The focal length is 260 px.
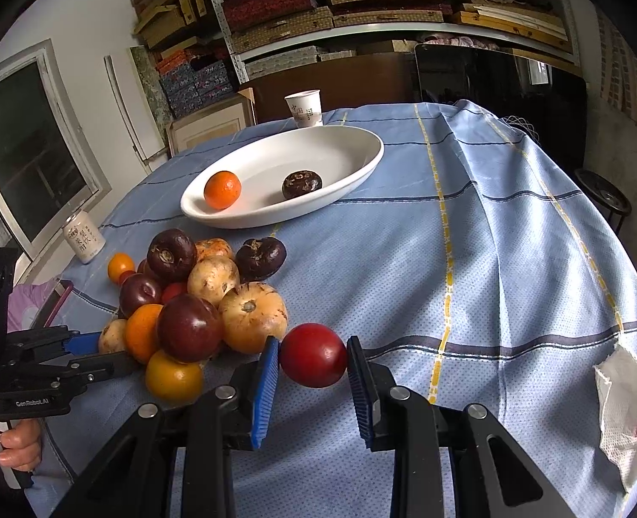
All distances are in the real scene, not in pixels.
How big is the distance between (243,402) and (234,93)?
1672mm

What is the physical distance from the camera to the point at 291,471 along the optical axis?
96 mm

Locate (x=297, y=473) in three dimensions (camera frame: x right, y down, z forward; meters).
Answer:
(-0.010, 0.104, 0.095)

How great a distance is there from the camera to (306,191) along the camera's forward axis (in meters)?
0.250

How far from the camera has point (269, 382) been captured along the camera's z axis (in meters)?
0.084

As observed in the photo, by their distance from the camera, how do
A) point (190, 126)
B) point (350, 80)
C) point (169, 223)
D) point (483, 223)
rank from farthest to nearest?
point (190, 126)
point (350, 80)
point (169, 223)
point (483, 223)

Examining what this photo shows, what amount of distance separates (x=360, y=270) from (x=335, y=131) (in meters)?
0.266

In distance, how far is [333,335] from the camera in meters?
0.118

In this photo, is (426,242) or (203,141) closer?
(426,242)

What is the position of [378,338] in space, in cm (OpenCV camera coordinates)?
(3.5, 4.6, 14.7)

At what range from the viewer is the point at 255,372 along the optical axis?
0.084 meters

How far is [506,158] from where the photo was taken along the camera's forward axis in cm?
27.2

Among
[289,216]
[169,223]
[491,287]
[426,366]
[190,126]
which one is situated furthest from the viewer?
[190,126]

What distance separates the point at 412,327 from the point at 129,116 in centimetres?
179.8

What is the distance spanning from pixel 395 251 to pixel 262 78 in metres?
1.410

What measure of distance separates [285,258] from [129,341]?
0.443 ft

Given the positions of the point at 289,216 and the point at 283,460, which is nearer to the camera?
the point at 283,460

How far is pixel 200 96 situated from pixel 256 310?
174.1 centimetres

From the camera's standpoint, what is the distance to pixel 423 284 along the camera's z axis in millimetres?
166

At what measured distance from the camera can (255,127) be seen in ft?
2.065

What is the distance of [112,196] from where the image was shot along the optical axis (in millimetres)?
1122

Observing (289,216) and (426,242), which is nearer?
(426,242)

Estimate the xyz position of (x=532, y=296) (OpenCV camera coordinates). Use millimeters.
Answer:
(146, 22, 133)
